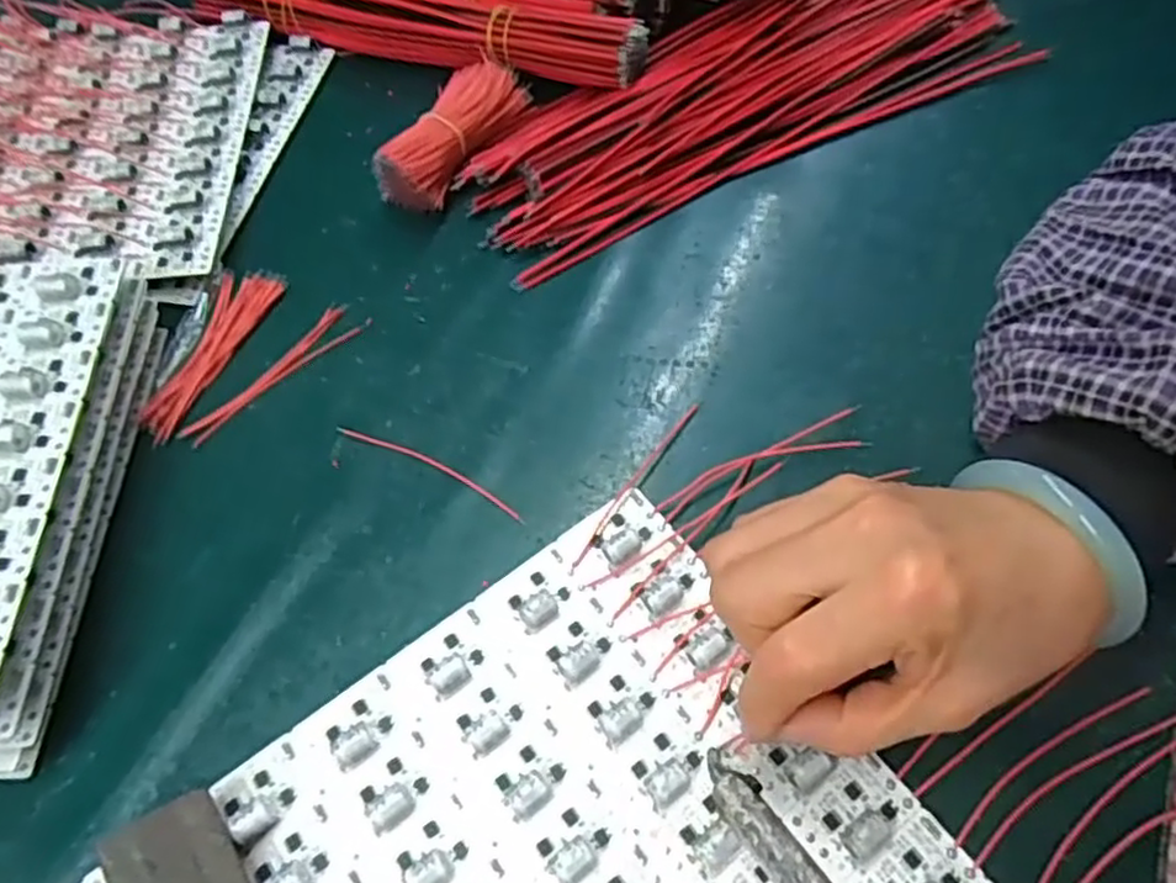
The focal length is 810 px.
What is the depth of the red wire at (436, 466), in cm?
34.8
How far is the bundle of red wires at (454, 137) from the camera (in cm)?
42.9
